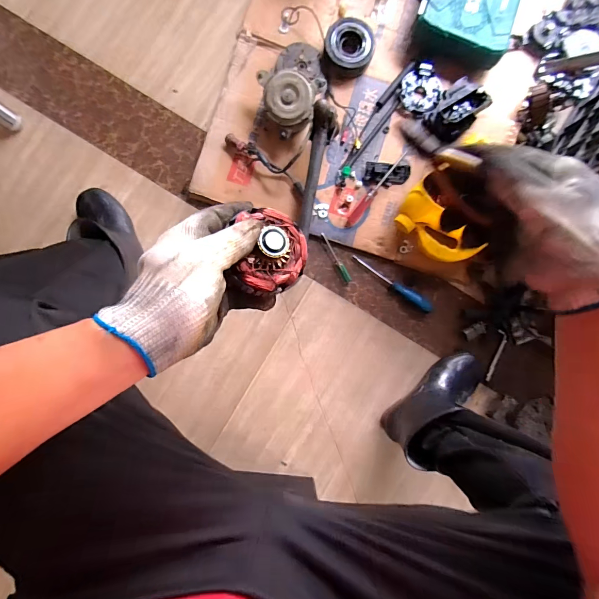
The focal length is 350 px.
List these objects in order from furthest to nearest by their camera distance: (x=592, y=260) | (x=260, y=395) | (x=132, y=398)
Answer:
1. (x=260, y=395)
2. (x=132, y=398)
3. (x=592, y=260)

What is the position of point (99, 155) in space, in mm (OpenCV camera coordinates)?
(-430, -309, 746)

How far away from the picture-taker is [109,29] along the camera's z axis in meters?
0.773

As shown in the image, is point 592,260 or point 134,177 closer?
point 592,260

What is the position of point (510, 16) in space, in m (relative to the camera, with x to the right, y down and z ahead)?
(0.434, -0.581, 0.711)

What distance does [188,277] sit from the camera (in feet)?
0.768

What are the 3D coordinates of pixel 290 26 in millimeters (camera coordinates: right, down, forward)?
(-18, -590, 748)

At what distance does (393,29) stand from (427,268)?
53.4 cm

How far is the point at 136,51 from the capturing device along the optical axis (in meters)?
0.768

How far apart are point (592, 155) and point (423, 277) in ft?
1.138

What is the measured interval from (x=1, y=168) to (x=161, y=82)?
380 mm

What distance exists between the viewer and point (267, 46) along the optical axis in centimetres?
74.7

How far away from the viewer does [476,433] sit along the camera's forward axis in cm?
53.3

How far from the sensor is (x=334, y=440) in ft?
2.447

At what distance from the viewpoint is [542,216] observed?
0.765ft

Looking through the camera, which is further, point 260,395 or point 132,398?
point 260,395

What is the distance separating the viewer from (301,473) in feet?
2.430

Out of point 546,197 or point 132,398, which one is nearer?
point 546,197

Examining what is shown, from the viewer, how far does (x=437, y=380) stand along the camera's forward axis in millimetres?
709

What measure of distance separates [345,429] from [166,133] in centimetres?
75.1

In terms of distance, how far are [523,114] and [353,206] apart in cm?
43.7

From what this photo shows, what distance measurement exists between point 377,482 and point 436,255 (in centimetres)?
49.9

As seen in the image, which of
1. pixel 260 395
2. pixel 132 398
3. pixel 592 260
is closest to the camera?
pixel 592 260
